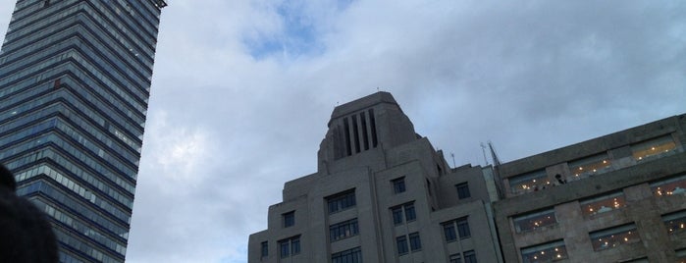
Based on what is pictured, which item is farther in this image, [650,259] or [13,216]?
[650,259]

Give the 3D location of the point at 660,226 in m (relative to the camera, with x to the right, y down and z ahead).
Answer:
(34.75, 10.35, 69.56)

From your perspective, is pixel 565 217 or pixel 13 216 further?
pixel 565 217

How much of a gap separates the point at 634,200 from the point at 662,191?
320 centimetres

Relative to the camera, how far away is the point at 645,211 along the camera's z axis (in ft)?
234

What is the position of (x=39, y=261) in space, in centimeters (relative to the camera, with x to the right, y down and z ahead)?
(-274, 118, 575)

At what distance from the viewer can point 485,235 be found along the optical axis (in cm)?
7881

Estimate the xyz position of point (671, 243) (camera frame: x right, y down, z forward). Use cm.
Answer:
(3535, 1208, 6844)

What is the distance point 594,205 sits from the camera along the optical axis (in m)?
74.9

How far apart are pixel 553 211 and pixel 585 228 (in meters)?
4.54

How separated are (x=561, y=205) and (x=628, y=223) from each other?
25.4 feet

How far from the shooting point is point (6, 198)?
5.82 m

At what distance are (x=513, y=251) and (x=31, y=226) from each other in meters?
75.1

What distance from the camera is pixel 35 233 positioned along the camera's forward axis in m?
5.89

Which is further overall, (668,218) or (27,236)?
(668,218)

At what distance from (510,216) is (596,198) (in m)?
10.1

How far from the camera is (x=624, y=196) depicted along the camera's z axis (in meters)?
73.5

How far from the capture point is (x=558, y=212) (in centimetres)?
7625

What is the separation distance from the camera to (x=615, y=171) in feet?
248

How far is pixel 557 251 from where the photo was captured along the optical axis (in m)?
74.1

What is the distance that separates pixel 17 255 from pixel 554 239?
2968 inches
